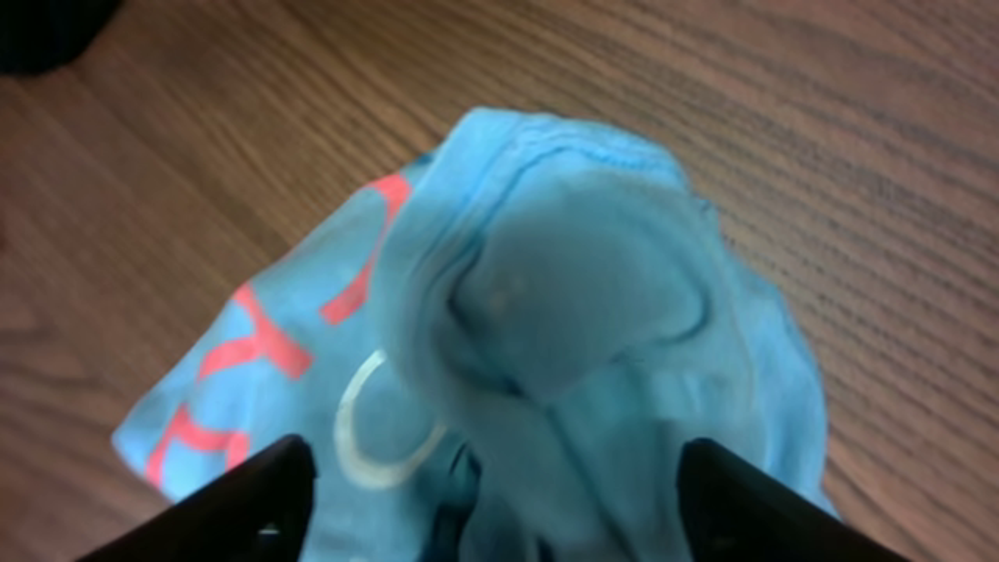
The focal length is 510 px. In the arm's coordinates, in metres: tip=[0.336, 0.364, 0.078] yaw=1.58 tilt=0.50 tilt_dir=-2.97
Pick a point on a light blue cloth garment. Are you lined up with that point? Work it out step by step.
Light blue cloth garment: at (567, 330)
Going straight down, the gripper lands at: (500, 443)
Offset right in the image ≈ 0.014 m
Offset up in the image ≈ 0.025 m
Image right, in the arm's axes = (cos(yaw), sin(yaw)) = (cos(1.58), sin(1.58)) = (-0.009, 1.000)
Image up, in the arm's axes = (-sin(yaw), cos(yaw)) = (-1.000, -0.009)
Move = offset right × image right + offset up × image up = 0.014 × (-0.009, 1.000) + 0.025 × (-1.000, -0.009) = (-0.025, 0.014) m
Goal = tip + move = (0.336, 0.364) + (-0.025, 0.014) = (0.311, 0.378) m
Distance to move = √((-0.025)² + 0.014²) = 0.029 m
Lined up (within 0.02 m)? 0.029 ≥ 0.02, so no
